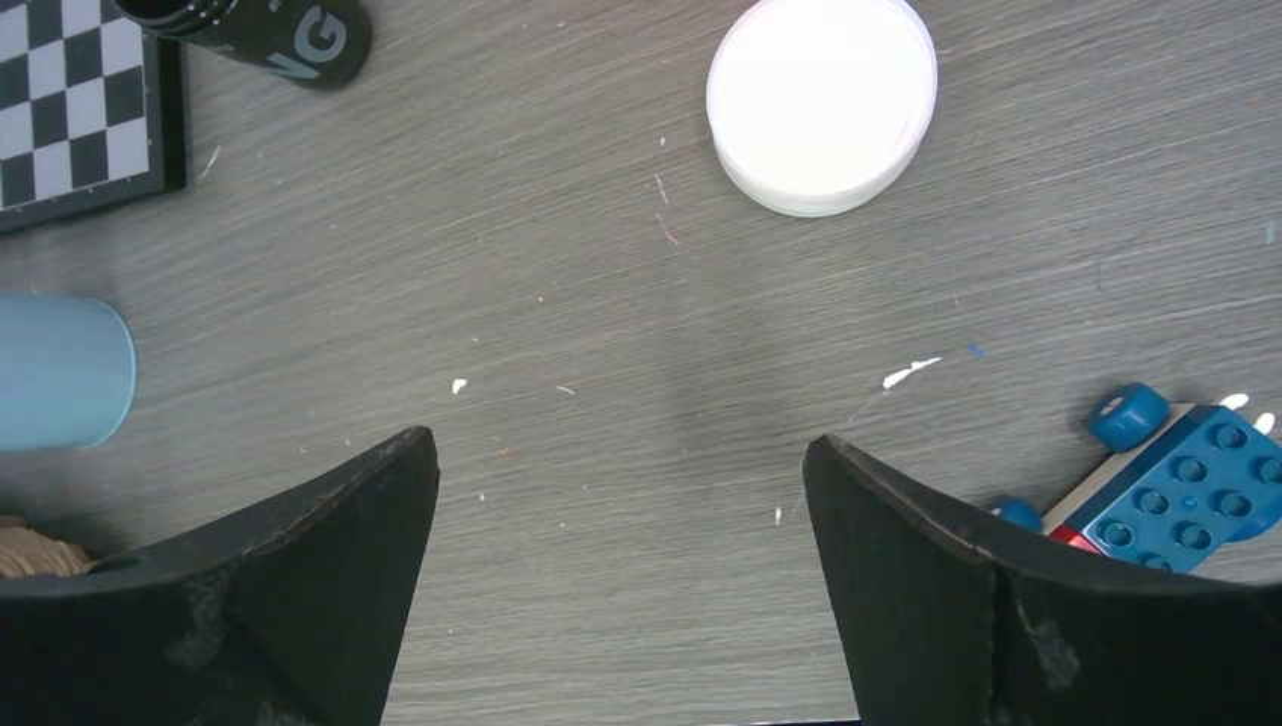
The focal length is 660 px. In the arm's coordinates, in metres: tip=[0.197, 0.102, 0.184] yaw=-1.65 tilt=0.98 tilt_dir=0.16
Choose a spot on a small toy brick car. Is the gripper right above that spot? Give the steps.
Small toy brick car: at (1181, 495)
Going straight down, the gripper lands at: (746, 430)
Error right in the image: about 0.157 m
Error up in the image: about -0.021 m
Image right, in the arm's axes = (cos(yaw), sin(yaw)) = (cos(-1.65), sin(-1.65)) = (-0.079, -0.997)
Image up, in the arm's axes = (-sin(yaw), cos(yaw)) = (0.997, -0.079)
Move = error right * image right + error up * image up = 0.157 * (-0.079, -0.997) + (-0.021) * (0.997, -0.079) = (-0.033, -0.155) m
Goal = tip + move = (0.197, 0.102) + (-0.033, -0.155) = (0.164, -0.053) m
Distance to move = sqrt((-0.033)^2 + (-0.155)^2) = 0.158 m
Lined up (within 0.02 m)? 0.158 >= 0.02, so no
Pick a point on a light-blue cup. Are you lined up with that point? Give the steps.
Light-blue cup: at (68, 371)
Going straight down, the gripper lands at: (746, 430)
Error right in the image: about -0.415 m
Error up in the image: about 0.035 m
Image right, in the arm's axes = (cos(yaw), sin(yaw)) = (cos(-1.65), sin(-1.65)) = (-0.079, -0.997)
Image up, in the arm's axes = (-sin(yaw), cos(yaw)) = (0.997, -0.079)
Move = error right * image right + error up * image up = -0.415 * (-0.079, -0.997) + 0.035 * (0.997, -0.079) = (0.068, 0.411) m
Goal = tip + move = (0.197, 0.102) + (0.068, 0.411) = (0.265, 0.513) m
Distance to move = sqrt(0.068^2 + 0.411^2) = 0.417 m
Lined up (within 0.02 m)? 0.417 >= 0.02, so no
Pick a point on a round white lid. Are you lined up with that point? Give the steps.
Round white lid: at (821, 79)
Going straight down, the gripper lands at: (746, 430)
Error right in the image: about 0.041 m
Error up in the image: about 0.145 m
Image right, in the arm's axes = (cos(yaw), sin(yaw)) = (cos(-1.65), sin(-1.65)) = (-0.079, -0.997)
Image up, in the arm's axes = (-sin(yaw), cos(yaw)) = (0.997, -0.079)
Move = error right * image right + error up * image up = 0.041 * (-0.079, -0.997) + 0.145 * (0.997, -0.079) = (0.141, -0.052) m
Goal = tip + move = (0.197, 0.102) + (0.141, -0.052) = (0.338, 0.050) m
Distance to move = sqrt(0.141^2 + (-0.052)^2) = 0.150 m
Lined up (within 0.02 m)? 0.150 >= 0.02, so no
